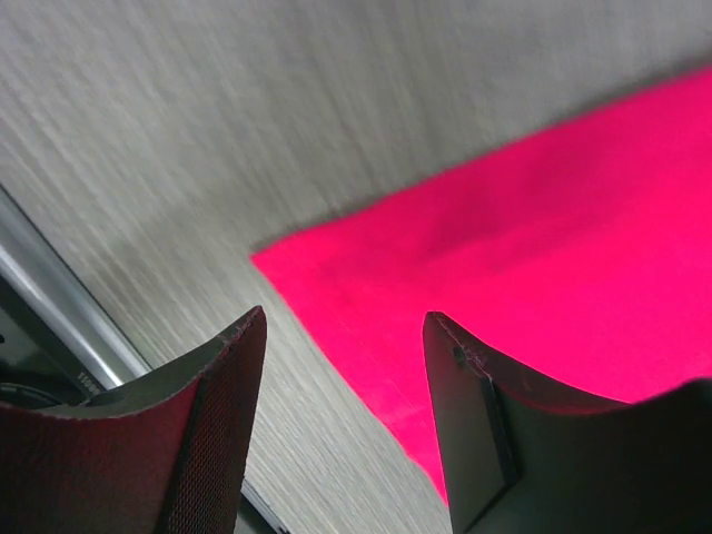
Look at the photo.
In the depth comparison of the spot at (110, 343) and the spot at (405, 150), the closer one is the spot at (405, 150).
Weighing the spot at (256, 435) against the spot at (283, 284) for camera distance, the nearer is the spot at (283, 284).
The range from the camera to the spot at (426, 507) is 25.1 centimetres.
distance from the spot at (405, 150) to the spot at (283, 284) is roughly 7.4 centimetres
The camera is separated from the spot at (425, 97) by 14.3 centimetres.
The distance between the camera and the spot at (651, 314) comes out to 17.4 centimetres.
